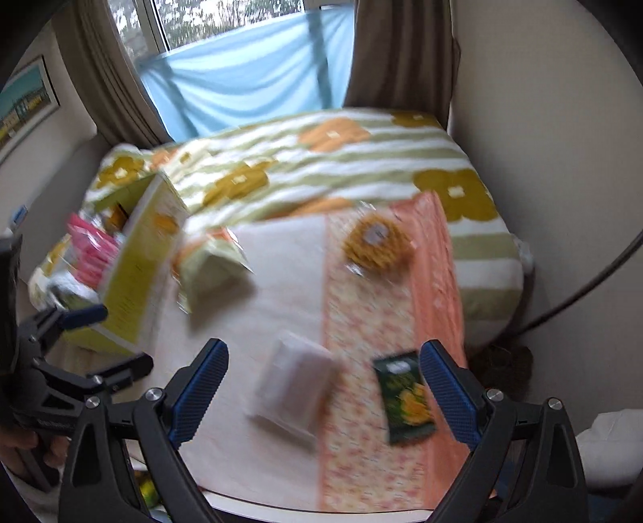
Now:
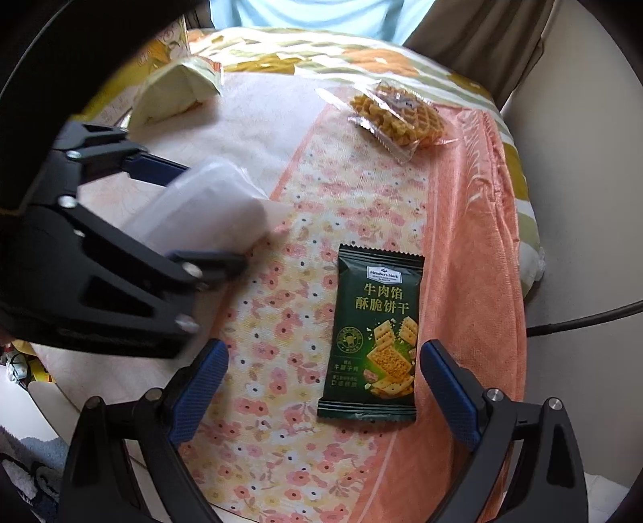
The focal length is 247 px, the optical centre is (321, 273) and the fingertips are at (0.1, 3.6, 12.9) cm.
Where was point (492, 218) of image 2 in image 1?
[446, 320]
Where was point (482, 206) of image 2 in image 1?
[440, 311]
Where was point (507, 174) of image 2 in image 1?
[454, 273]
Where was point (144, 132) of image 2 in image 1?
[203, 308]
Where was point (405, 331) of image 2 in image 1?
[417, 391]
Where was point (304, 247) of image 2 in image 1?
[353, 367]
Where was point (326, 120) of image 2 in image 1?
[332, 270]
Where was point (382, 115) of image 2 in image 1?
[366, 256]
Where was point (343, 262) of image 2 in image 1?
[376, 368]
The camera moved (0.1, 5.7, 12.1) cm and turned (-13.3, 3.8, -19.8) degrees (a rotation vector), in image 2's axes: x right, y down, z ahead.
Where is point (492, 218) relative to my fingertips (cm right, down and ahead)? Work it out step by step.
In image 1: (446, 320)
Lens distortion: too large to triangulate
Depth by eye ≈ 11.2 cm
Right of the camera ≈ 9.6 cm
Down from the camera ≈ -3.1 cm
From the fingertips = (right, down, depth) − fingertips = (9.6, -3.1, 11.2) − (0.1, 3.6, 12.9) = (9.5, -6.7, -1.7) cm
Is that point where the fingertips would close? no
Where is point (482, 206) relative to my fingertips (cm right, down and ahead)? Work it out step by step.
In image 1: (440, 311)
Lens distortion: too large to triangulate
Depth by eye ≈ 12.5 cm
Right of the camera ≈ 9.9 cm
Down from the camera ≈ -4.2 cm
From the fingertips = (right, down, depth) − fingertips = (9.9, -4.2, 12.5) − (0.1, 3.6, 12.9) = (9.8, -7.8, -0.4) cm
Is that point where the fingertips would close? no
